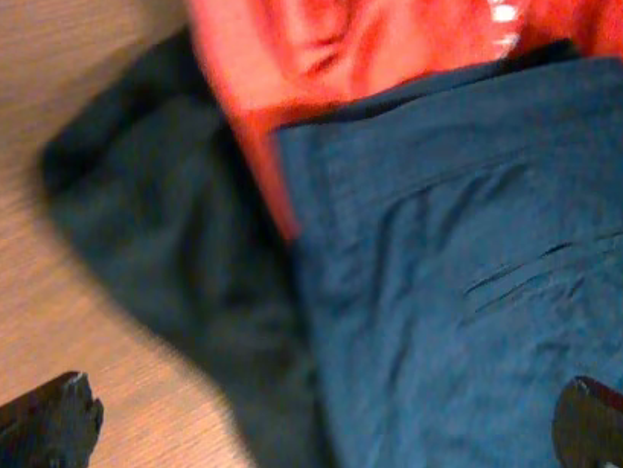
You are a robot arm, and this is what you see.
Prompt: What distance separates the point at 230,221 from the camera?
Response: 0.210 m, roughly.

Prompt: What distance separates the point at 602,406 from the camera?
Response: 0.080 m, roughly.

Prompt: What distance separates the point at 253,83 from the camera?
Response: 0.210 m, roughly.

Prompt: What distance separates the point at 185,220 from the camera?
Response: 0.206 m, roughly.

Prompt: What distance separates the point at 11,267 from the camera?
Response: 0.209 m, roughly.

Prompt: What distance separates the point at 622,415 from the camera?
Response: 0.075 m, roughly.

